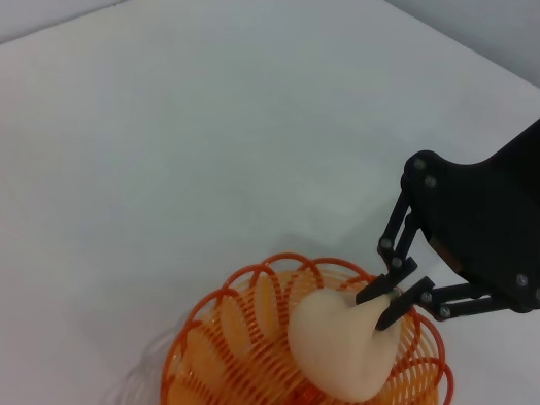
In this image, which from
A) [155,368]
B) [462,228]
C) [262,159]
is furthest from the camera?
[262,159]

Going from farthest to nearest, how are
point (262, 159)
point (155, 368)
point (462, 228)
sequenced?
point (262, 159) > point (155, 368) > point (462, 228)

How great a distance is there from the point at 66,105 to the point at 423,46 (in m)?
0.454

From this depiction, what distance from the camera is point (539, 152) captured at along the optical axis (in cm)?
27.9

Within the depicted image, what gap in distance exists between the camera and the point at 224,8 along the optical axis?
69.3 centimetres

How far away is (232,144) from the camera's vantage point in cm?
53.8

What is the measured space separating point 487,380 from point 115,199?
0.953ft

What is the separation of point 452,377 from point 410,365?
0.036 meters

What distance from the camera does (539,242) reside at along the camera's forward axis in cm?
27.4

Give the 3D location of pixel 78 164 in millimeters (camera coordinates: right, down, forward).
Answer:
(-144, -29, 470)

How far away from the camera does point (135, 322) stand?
1.291 feet

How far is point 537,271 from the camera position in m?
0.267

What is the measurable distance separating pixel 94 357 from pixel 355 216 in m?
0.243

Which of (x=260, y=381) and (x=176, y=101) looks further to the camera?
(x=176, y=101)

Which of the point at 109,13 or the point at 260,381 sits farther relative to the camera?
the point at 109,13

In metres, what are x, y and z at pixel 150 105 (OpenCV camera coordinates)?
(-0.103, -0.084, 0.542)

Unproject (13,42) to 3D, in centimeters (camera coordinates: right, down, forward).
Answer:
(-22.1, -13.8, 54.1)

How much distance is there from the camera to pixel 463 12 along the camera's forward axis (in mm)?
803

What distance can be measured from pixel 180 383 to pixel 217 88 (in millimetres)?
311

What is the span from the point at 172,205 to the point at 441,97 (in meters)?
0.362

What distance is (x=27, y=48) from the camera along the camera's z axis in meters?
0.542

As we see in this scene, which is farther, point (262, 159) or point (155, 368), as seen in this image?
point (262, 159)

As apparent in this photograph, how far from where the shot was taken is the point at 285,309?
41.8cm
